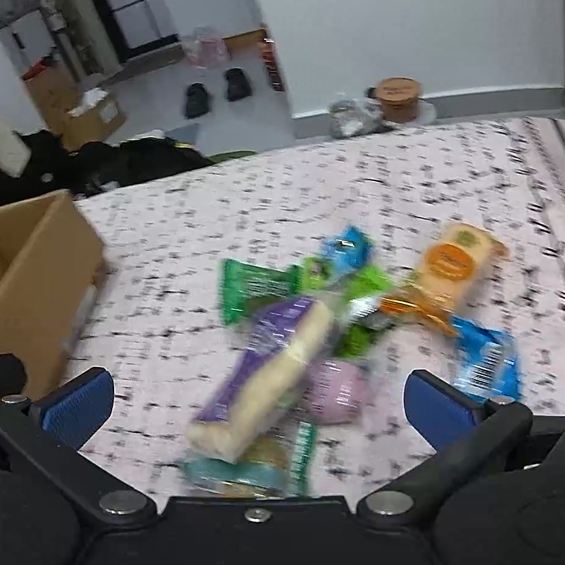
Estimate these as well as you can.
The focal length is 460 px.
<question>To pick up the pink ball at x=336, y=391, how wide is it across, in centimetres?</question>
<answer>3.9 cm</answer>
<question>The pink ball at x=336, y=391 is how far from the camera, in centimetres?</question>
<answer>25.7 cm</answer>
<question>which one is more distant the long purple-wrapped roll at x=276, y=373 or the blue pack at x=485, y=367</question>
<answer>the long purple-wrapped roll</answer>
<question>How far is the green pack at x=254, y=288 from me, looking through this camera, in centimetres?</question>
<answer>31.5 cm</answer>
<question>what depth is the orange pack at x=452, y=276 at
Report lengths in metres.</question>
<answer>0.256 m</answer>
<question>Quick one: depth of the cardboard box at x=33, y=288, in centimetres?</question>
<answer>34.3 cm</answer>
